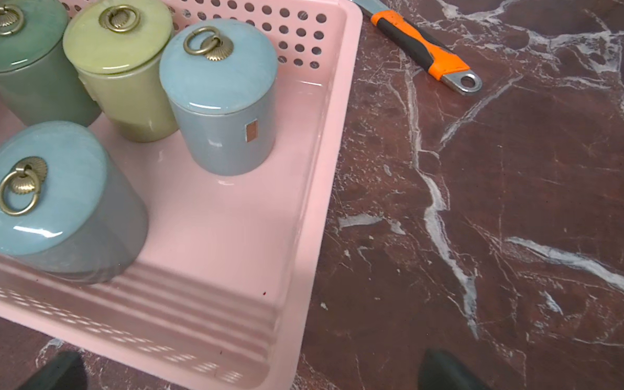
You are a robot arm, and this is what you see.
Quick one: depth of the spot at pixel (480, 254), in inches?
about 11.4 inches
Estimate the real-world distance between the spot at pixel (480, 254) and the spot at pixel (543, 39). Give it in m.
about 0.233 meters
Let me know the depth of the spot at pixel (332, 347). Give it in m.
about 0.248 meters
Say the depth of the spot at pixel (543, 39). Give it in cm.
about 38.7 centimeters
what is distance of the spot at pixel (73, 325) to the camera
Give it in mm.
about 165 millimeters
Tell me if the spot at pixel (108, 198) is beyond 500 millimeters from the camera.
no
